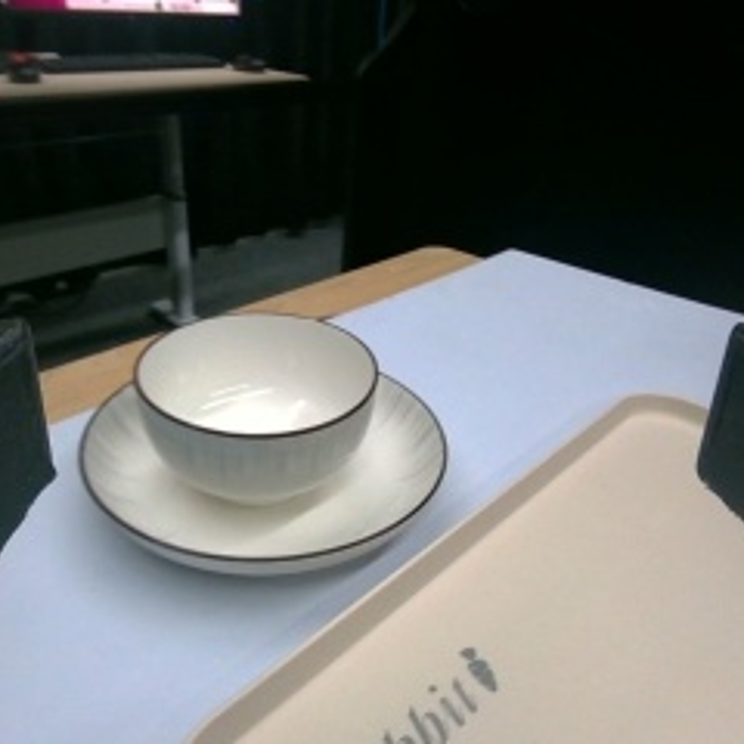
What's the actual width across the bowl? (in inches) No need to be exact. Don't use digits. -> Four inches
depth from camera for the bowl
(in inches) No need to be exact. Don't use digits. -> Fifteen inches
